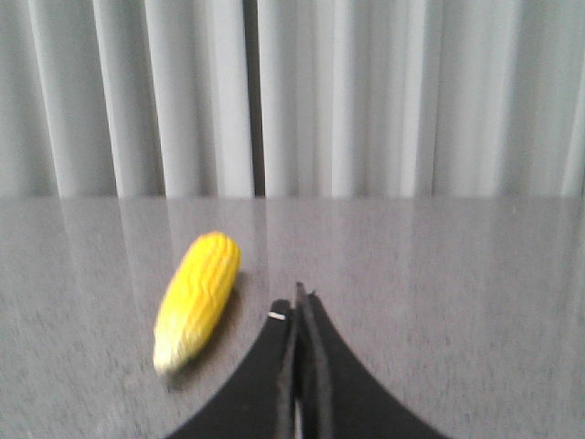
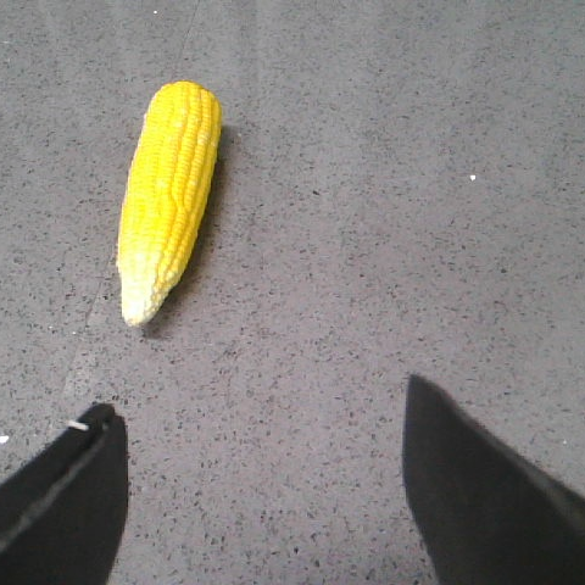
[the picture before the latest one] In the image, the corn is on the left.
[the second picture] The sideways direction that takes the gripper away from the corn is right.
